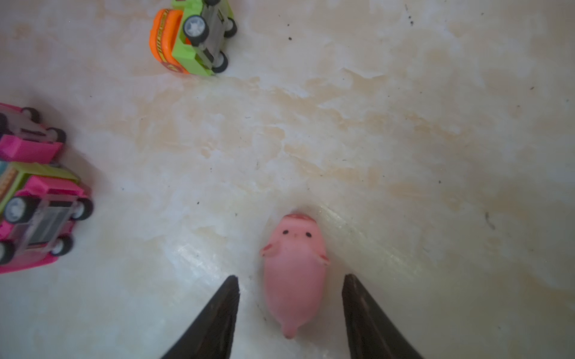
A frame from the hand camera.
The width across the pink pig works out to 2.9 cm.
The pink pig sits 9.4 cm from the camera.
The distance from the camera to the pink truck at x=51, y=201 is 10.9 cm.
